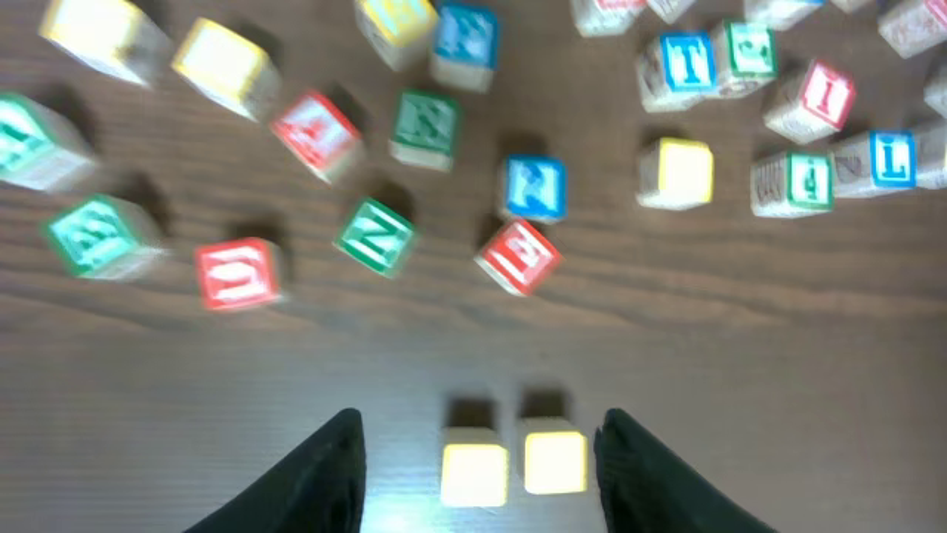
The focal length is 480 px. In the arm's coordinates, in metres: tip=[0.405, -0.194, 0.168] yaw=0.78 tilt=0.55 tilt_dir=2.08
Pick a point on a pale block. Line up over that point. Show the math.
Pale block: at (475, 467)
Spot straight below the gripper: (423, 349)
Gap right in the image: about 0.026 m
Gap up in the image: about -0.056 m
Image right, in the arm's axes = (cos(yaw), sin(yaw)) = (cos(0.78), sin(0.78)) = (0.711, 0.703)
Image up, in the arm's axes = (-sin(yaw), cos(yaw)) = (-0.703, 0.711)
Move = gap right * image right + gap up * image up = 0.026 * (0.711, 0.703) + (-0.056) * (-0.703, 0.711) = (0.058, -0.022) m
New position = tip + move = (0.405, -0.194) + (0.058, -0.022) = (0.463, -0.216) m
Distance to move = sqrt(0.058^2 + (-0.022)^2) = 0.062 m
Lined up to begin with (within 0.02 m)? 0.062 >= 0.02, so no
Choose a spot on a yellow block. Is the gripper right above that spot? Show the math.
Yellow block: at (685, 169)
Spot straight below the gripper: (423, 349)
Gap right in the image: about 0.141 m
Gap up in the image: about 0.101 m
Image right, in the arm's axes = (cos(yaw), sin(yaw)) = (cos(0.78), sin(0.78)) = (0.711, 0.703)
Image up, in the arm's axes = (-sin(yaw), cos(yaw)) = (-0.703, 0.711)
Move = gap right * image right + gap up * image up = 0.141 * (0.711, 0.703) + 0.101 * (-0.703, 0.711) = (0.029, 0.171) m
New position = tip + move = (0.405, -0.194) + (0.029, 0.171) = (0.434, -0.023) m
Distance to move = sqrt(0.029^2 + 0.171^2) = 0.173 m
Lined up (within 0.02 m)? 0.173 >= 0.02, so no
